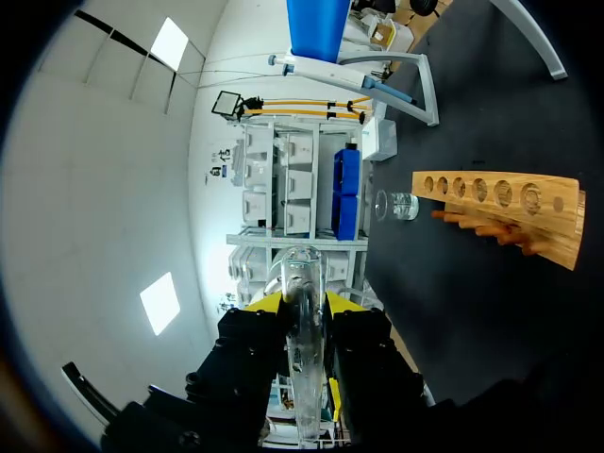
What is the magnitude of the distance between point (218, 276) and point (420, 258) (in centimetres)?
279.3

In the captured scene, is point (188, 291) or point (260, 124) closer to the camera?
point (260, 124)

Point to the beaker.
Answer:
[396,207]

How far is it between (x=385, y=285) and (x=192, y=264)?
2.801m

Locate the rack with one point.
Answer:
(500, 202)

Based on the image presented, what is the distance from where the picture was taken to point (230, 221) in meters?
2.444

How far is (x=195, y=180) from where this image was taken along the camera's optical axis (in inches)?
92.78

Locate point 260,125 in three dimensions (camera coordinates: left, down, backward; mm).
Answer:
(438, -921, -1750)

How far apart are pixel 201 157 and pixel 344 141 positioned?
1853mm

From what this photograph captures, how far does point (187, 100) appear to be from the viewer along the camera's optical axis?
1.959m

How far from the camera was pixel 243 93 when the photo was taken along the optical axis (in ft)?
6.965

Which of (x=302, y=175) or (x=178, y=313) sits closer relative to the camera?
(x=302, y=175)

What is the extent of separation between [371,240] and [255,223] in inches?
71.19

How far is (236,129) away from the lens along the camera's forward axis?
222.3 cm

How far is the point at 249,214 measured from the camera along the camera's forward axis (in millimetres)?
1868

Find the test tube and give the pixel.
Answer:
(304, 274)

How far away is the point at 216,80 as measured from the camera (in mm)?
2079

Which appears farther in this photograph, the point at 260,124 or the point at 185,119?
the point at 185,119

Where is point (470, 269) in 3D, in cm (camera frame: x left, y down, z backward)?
(-23.9, 7.1, -21.0)

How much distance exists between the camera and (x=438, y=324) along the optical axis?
0.261 meters
